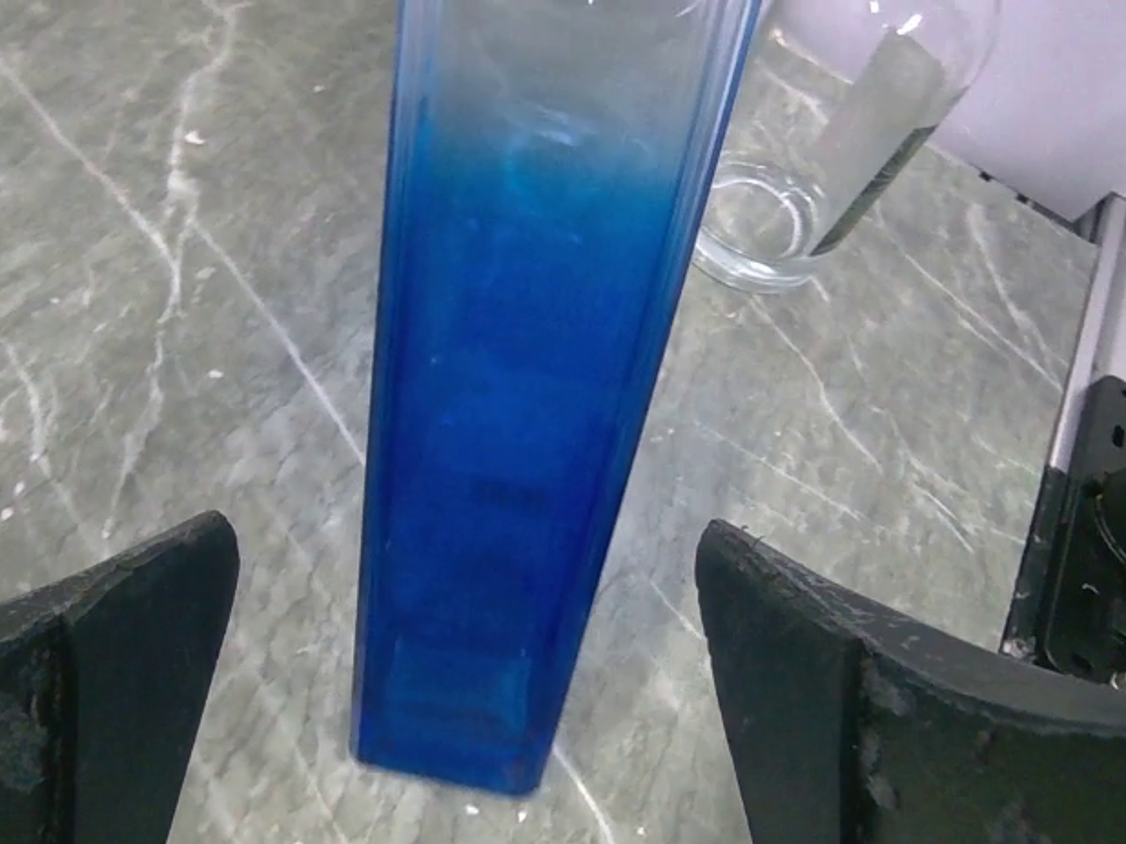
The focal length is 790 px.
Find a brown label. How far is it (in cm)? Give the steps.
Location: (902, 155)
Endpoints: (820, 254), (927, 125)
Size in pixels = sqrt((927 - 820)**2 + (254 - 125)**2) = 168 px
Actual size ~ 7.8 cm
Depth = focal length * actual size / size in pixels = 790 * 7.8 / 168 = 36.7 cm
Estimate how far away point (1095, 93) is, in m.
0.512
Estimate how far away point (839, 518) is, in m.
0.363
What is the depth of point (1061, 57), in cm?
50.8
